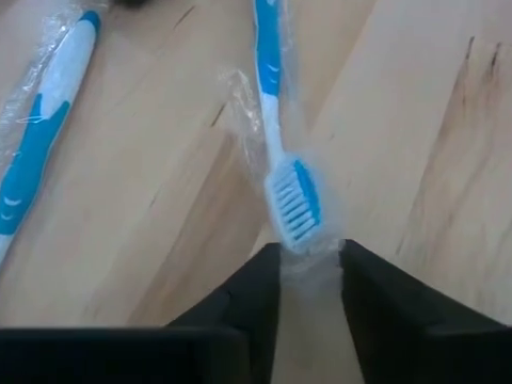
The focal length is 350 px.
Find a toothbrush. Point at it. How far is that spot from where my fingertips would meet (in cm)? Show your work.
Where the fingertips would meet: at (312, 255), depth ≈ 11.0 cm
Toothbrush: at (63, 75), depth ≈ 13.0 cm
Forward = object depth - fingertip depth = 13.0 - 11.0 = 2.0 cm
Right of the fingertips ≈ -9.3 cm
Down from the fingertips ≈ -6.5 cm
Distance = √(forward² + right² + down²) = √(2.0² + (-9.3)² + (-6.5)²) = 11.5 cm
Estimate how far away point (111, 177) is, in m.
0.117
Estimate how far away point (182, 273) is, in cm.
10.1
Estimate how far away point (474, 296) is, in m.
0.087
